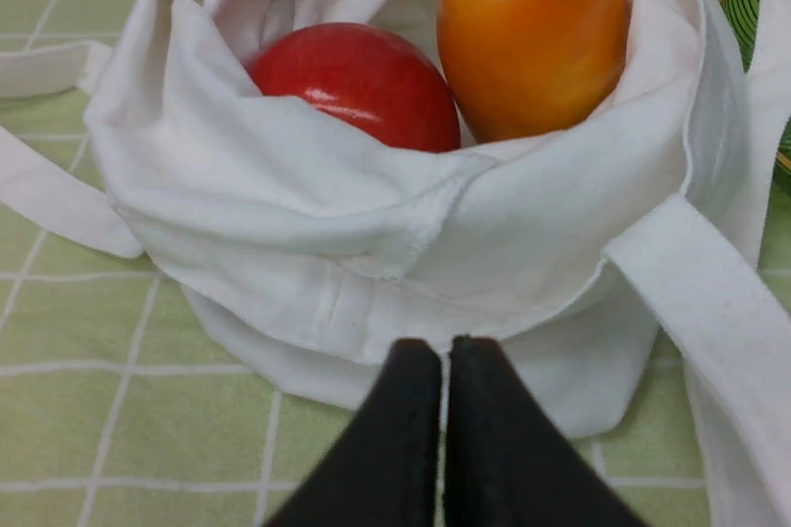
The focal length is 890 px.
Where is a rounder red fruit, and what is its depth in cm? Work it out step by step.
Pixel: (349, 66)
Endpoints: (276, 42), (457, 117)
Span in pixels = √((457 - 276)² + (117 - 42)²) = 196 px
Real span ≈ 6.4 cm
Depth = focal length × real span / span in pixels = 890 × 6.4 / 196 = 29.1 cm
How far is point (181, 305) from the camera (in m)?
0.301
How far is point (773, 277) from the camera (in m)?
0.308
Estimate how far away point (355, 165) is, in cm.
23.1
